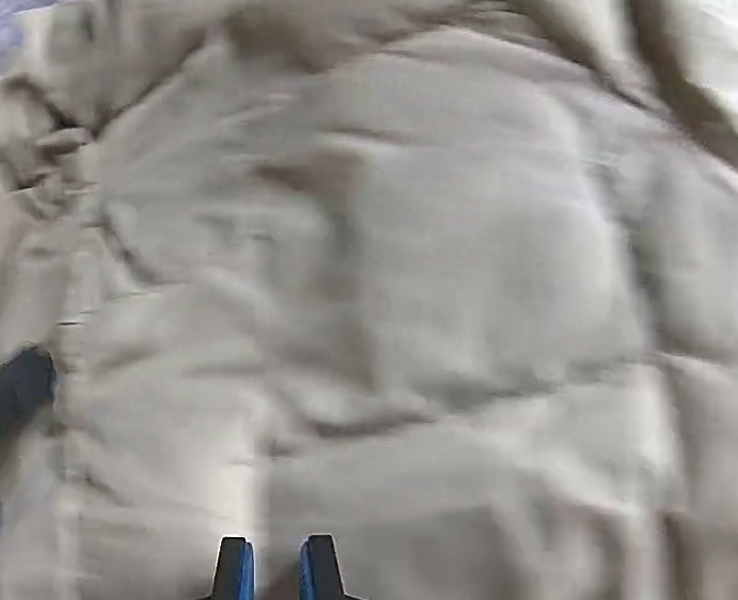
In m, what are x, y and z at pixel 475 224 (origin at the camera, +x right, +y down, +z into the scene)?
(0.024, -0.017, 0.128)

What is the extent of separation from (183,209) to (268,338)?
2.04 inches

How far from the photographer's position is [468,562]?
95 millimetres

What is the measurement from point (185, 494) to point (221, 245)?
2.54 inches

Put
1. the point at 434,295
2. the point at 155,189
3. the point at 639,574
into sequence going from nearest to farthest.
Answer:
1. the point at 639,574
2. the point at 434,295
3. the point at 155,189

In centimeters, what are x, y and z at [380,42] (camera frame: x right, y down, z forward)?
(0.6, -7.5, 16.2)

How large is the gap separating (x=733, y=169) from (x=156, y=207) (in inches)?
6.02

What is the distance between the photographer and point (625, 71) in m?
0.137

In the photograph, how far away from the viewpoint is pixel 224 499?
0.373 ft

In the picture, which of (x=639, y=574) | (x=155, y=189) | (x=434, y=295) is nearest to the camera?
(x=639, y=574)

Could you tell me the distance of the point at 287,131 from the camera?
0.160 meters

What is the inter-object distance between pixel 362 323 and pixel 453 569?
5.4 cm

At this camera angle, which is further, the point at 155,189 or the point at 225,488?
the point at 155,189

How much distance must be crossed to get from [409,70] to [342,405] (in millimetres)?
94

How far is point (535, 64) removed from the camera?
0.479ft

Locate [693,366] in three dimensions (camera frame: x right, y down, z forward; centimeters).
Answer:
(6.4, 1.0, 10.2)

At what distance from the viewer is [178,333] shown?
0.459 feet

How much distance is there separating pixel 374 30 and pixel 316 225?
0.066 metres

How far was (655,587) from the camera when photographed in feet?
0.280

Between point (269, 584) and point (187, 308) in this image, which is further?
point (187, 308)

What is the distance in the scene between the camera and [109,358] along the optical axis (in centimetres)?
14.3

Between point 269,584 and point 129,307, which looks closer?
point 269,584

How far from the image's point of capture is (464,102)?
145mm
